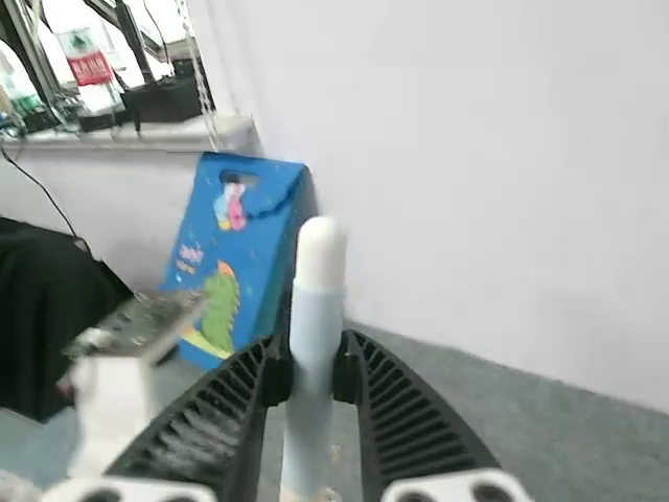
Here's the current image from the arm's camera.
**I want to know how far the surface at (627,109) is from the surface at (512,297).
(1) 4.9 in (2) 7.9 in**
(2) 7.9 in

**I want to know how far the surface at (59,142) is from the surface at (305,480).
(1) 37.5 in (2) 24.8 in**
(1) 37.5 in

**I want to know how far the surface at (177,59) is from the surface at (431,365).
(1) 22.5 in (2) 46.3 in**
(1) 22.5 in

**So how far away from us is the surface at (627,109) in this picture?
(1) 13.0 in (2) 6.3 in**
(1) 13.0 in

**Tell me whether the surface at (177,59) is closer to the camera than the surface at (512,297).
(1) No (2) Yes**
(1) No

